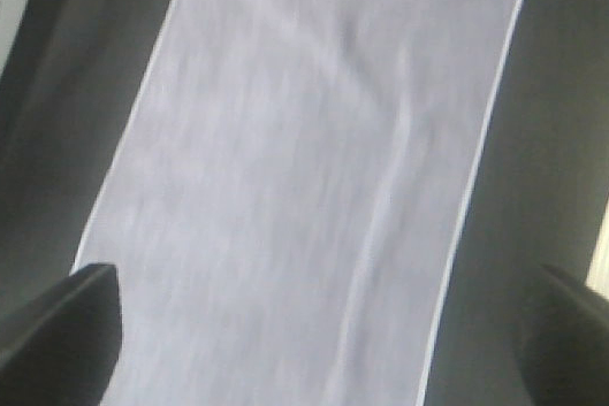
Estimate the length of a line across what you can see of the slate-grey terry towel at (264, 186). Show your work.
Physical size ≈ 31.5 cm
Endpoints: (117, 151), (458, 232)
Size in the image = √((458 − 117)² + (232 − 151)²) = 350 px
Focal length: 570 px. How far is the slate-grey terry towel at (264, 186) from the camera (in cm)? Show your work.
Depth = focal length × physical size / size in the image = 570 × 31.5 / 350 = 51.3 cm
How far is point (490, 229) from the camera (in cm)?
45.5
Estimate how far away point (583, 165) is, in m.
0.452
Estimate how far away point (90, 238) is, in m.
0.522
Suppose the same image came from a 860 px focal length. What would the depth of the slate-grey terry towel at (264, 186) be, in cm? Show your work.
Depth = focal length × physical size / size in the image = 860 × 31.5 / 350 = 77.4 cm
